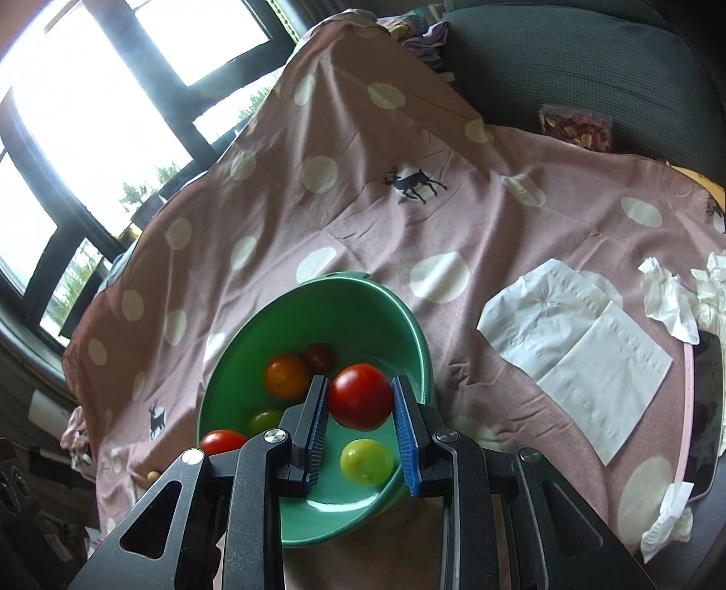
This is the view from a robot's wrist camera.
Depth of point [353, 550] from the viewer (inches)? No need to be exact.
6
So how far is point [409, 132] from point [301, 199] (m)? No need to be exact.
0.22
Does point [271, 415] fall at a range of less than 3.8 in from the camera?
no
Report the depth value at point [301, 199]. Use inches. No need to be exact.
18
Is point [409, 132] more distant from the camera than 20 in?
no
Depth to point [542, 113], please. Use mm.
281
